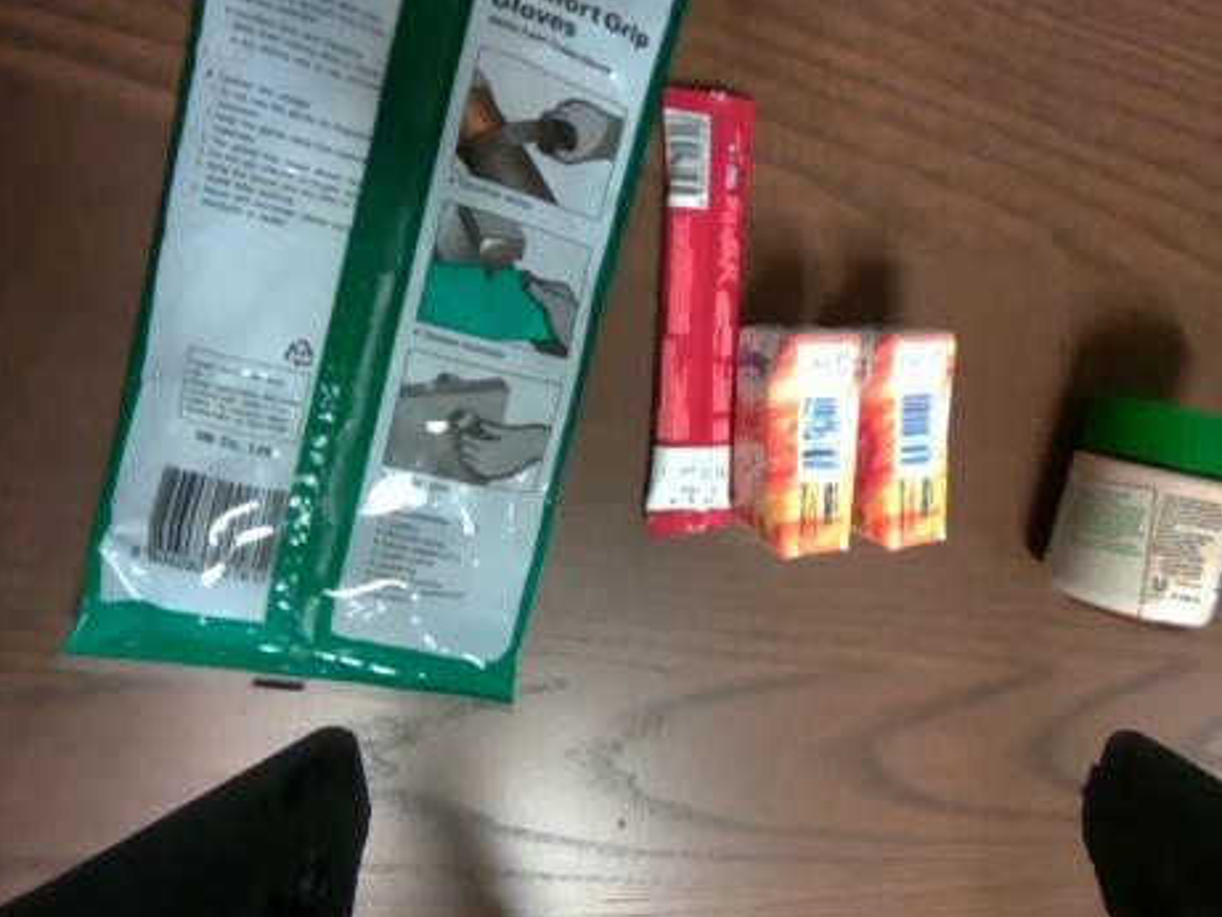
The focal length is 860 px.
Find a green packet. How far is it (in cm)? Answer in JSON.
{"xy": [409, 141], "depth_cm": 26.0}
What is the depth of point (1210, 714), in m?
0.434
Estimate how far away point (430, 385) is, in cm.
27.5
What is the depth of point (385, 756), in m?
0.313
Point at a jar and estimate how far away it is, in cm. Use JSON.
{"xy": [1165, 473], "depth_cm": 32.3}
